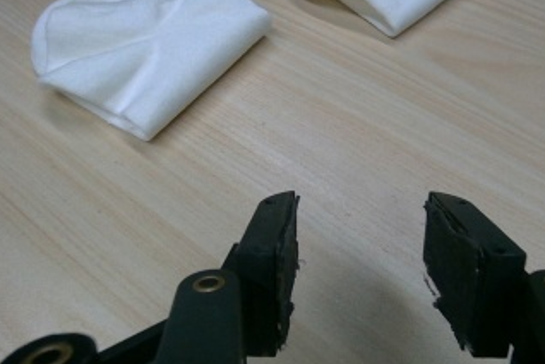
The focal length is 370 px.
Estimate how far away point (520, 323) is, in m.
0.068
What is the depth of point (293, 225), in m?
0.088
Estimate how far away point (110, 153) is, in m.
0.151
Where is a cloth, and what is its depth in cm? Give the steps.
Location: (132, 48)
Edges: (35, 66), (230, 66)
Span in the image = 230 - 35 = 195 px
Actual span ≈ 8.7 cm
Distance from the camera = focal length * actual span / span in the image = 370 * 8.7 / 195 = 16.5 cm
